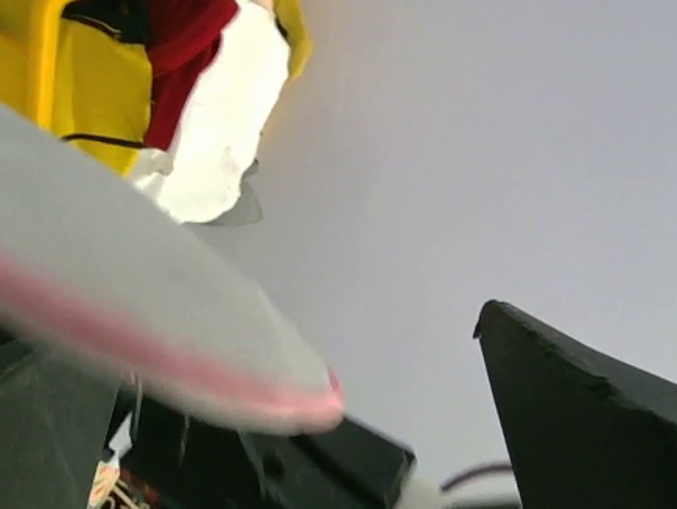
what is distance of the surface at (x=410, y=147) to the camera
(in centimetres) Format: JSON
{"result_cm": 68.7}
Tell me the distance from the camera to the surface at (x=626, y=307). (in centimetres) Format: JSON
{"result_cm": 67.8}
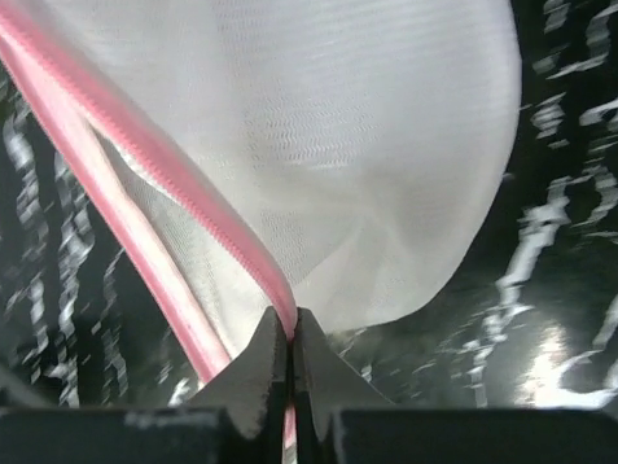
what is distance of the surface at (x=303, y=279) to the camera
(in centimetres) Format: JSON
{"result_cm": 22.1}
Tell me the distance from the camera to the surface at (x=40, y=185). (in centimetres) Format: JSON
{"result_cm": 33.0}
